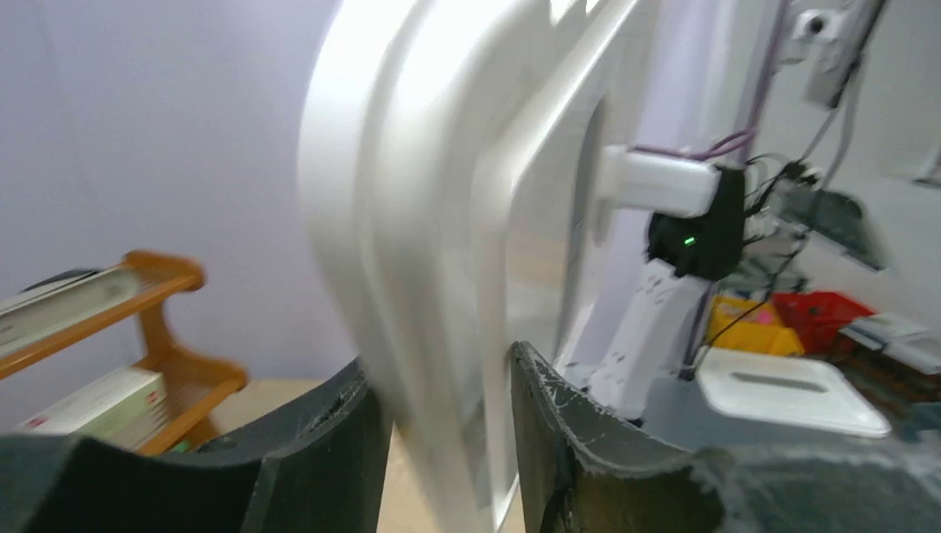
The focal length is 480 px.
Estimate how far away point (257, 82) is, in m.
0.69
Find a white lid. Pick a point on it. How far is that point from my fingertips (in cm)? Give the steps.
Where the fingertips would meet: at (453, 349), depth ~ 14.8 cm
White lid: at (792, 391), depth ~ 87.0 cm
Forward = object depth - fingertip depth = 87.0 - 14.8 = 72.2 cm
Right of the fingertips ~ 58.8 cm
Down from the fingertips ~ 19.6 cm
Straight-line distance = sqrt(forward**2 + right**2 + down**2) = sqrt(72.2**2 + 58.8**2 + 19.6**2) = 95.2 cm
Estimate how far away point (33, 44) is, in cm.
65.6
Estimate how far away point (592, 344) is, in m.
0.93
